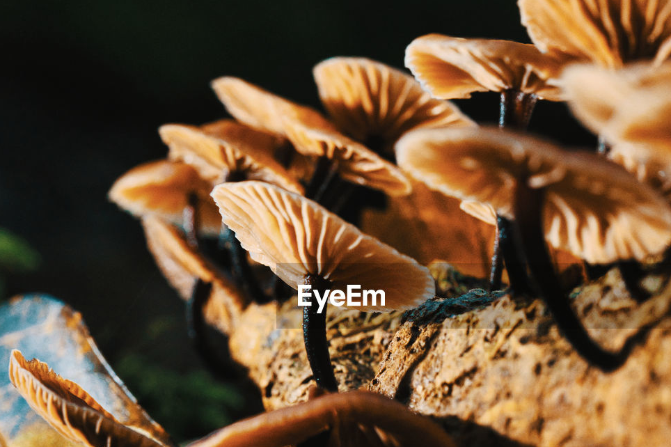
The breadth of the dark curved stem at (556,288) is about 0.2 cm.
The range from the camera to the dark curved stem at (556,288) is 6.0 cm.
